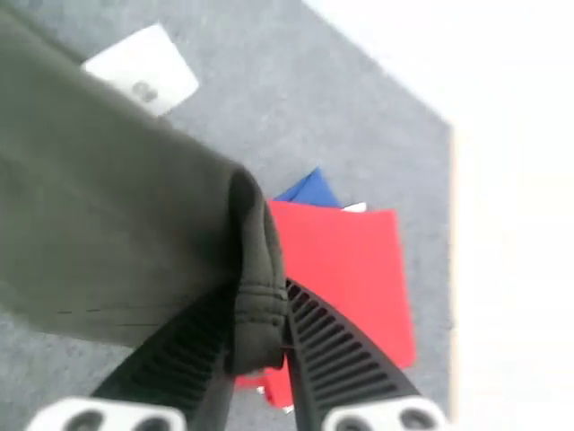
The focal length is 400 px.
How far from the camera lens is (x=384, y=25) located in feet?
1.593

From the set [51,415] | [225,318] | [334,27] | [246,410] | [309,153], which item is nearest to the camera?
[51,415]

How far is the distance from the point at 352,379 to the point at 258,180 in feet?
0.944

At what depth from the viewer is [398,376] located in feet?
0.293

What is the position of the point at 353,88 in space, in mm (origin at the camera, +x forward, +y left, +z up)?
(479, -69, 151)

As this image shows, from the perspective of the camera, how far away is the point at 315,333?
0.345 feet

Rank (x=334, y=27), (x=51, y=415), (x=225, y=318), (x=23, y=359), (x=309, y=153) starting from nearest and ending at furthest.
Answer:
(x=51, y=415)
(x=225, y=318)
(x=23, y=359)
(x=309, y=153)
(x=334, y=27)

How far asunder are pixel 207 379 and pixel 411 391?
0.143 ft

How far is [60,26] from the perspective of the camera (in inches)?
11.63

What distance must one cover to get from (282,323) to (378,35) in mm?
470

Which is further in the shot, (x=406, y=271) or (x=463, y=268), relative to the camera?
(x=463, y=268)

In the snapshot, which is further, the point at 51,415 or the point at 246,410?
the point at 246,410

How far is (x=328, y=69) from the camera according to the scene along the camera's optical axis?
46.0 cm

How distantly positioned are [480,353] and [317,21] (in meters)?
0.435

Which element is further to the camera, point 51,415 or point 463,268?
point 463,268

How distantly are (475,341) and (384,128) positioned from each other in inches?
10.94

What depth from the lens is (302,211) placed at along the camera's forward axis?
33.7 centimetres

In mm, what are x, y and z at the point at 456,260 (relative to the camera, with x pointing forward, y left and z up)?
(511, -203, -56)

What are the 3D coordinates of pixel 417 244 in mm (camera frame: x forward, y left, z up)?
(474, -143, -34)

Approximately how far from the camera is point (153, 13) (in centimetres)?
34.4

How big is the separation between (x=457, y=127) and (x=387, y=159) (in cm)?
16.5

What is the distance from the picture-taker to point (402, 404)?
76 millimetres

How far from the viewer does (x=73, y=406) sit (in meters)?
0.072
